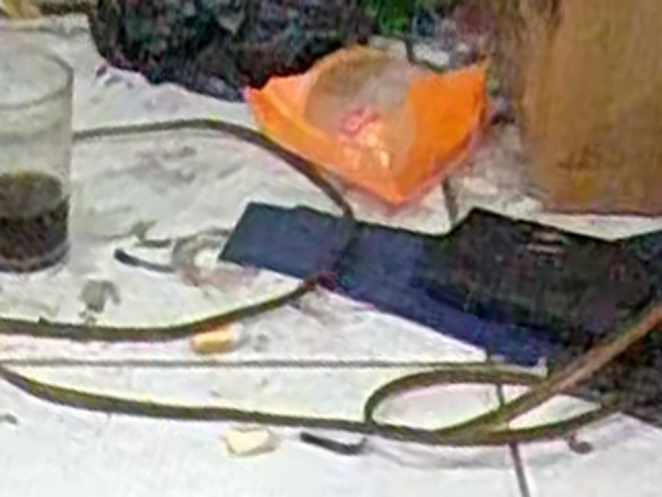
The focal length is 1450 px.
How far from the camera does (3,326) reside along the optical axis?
0.713 m

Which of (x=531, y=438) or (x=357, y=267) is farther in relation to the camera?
(x=357, y=267)

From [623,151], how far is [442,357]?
0.376 m

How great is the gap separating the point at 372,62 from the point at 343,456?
0.985 ft

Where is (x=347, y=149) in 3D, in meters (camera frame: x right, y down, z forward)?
(0.009, -0.056, 0.819)

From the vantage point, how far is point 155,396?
68.6 centimetres

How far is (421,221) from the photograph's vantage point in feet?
2.687

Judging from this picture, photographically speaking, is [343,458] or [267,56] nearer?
[343,458]

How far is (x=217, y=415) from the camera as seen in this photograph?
2.161 ft

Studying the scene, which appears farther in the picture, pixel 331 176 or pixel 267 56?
pixel 267 56

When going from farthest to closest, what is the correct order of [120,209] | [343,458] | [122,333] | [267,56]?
[267,56]
[120,209]
[122,333]
[343,458]

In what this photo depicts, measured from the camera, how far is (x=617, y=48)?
861mm

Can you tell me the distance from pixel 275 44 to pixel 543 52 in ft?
0.554

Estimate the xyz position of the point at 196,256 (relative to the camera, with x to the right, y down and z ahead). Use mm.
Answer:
(-72, 4, 778)

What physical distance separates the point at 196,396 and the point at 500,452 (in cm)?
14.4

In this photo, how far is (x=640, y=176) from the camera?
108.6 centimetres

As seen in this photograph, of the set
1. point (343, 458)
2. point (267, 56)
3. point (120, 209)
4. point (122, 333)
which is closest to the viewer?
point (343, 458)

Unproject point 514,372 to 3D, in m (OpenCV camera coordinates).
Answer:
(0.088, 0.060, 0.709)

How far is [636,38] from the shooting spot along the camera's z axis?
0.845 meters

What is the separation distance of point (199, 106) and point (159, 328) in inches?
8.60

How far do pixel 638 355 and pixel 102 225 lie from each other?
0.965ft

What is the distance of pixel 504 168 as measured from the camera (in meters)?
0.863

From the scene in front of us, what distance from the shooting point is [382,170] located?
822 millimetres
